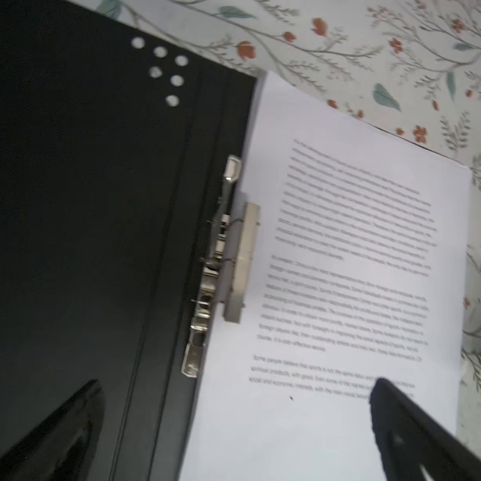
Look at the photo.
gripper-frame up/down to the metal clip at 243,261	0.5 centimetres up
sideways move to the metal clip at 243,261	0.6 centimetres to the right
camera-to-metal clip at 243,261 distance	16.2 centimetres
